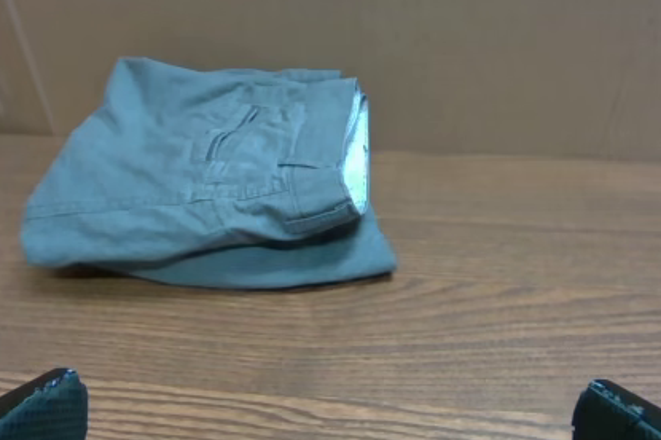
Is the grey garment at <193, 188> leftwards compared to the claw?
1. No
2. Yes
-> 2
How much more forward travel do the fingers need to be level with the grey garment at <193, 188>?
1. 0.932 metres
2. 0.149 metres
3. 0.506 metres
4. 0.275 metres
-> 4
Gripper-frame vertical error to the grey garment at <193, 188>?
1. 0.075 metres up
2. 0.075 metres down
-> 2
